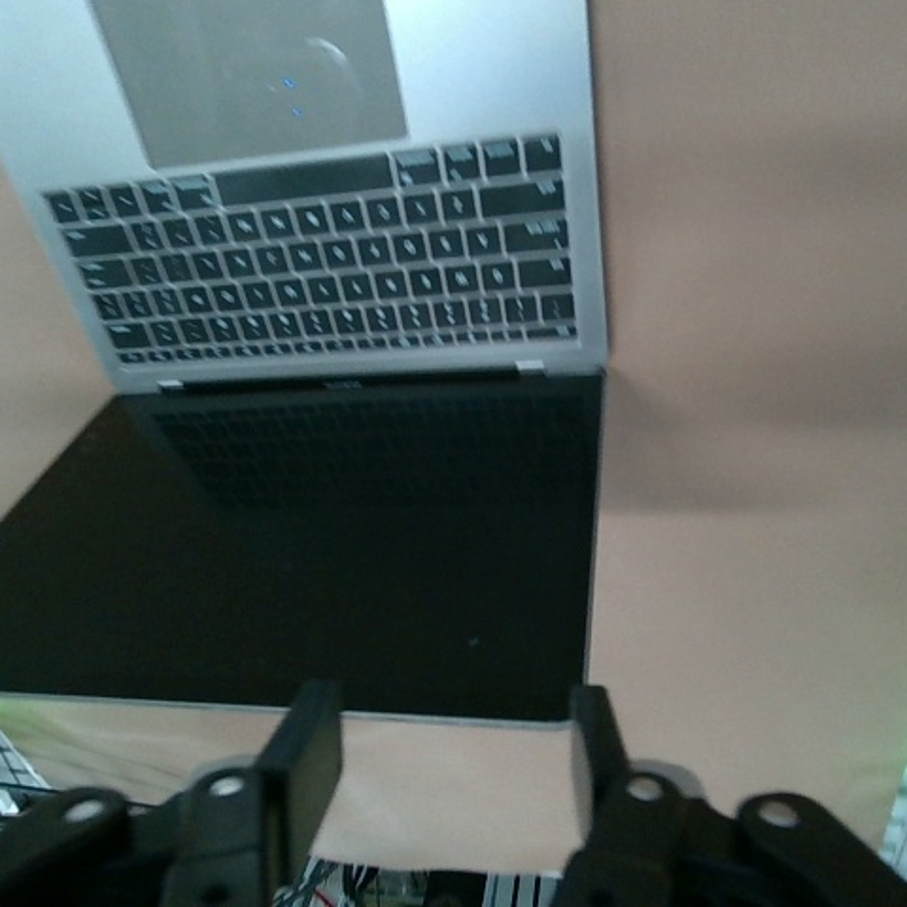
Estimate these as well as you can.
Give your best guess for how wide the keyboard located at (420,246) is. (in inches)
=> 3.9
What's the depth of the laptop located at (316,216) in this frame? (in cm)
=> 36.4
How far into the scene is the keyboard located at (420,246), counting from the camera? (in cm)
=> 36.5
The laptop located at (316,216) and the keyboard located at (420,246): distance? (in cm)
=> 5.4
